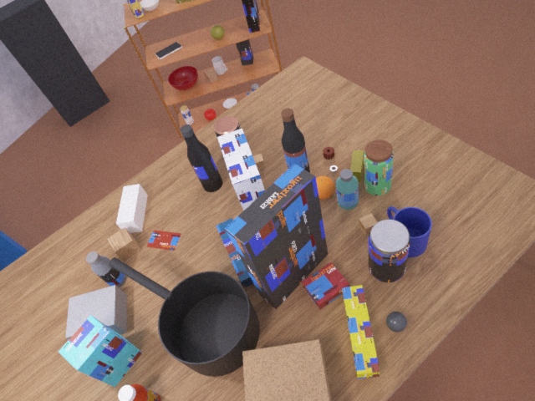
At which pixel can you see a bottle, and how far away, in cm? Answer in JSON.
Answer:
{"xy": [201, 160], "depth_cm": 110.6}

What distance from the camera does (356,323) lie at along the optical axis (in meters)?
0.877

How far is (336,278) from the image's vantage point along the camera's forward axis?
37.65 inches

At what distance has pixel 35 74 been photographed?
2.728m

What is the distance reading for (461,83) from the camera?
101.56 inches

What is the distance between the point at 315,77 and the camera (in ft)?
4.658

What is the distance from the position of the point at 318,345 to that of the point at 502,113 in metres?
2.148

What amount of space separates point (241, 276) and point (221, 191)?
30.6 cm

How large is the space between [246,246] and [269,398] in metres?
0.293

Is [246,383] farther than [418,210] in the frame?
No

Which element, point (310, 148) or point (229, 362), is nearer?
point (229, 362)

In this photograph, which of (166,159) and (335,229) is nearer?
(335,229)

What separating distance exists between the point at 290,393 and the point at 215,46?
2.033m

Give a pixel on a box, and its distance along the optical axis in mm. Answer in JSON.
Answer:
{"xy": [100, 307], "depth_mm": 993}

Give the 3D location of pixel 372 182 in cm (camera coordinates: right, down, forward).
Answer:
(26.5, -4.5, 105.3)

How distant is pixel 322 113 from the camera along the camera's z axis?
1314 millimetres

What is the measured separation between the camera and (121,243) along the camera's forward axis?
1.101 meters

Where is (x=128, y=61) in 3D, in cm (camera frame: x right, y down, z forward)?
(-114.8, -114.8, 344.5)

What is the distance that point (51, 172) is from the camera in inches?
111.63
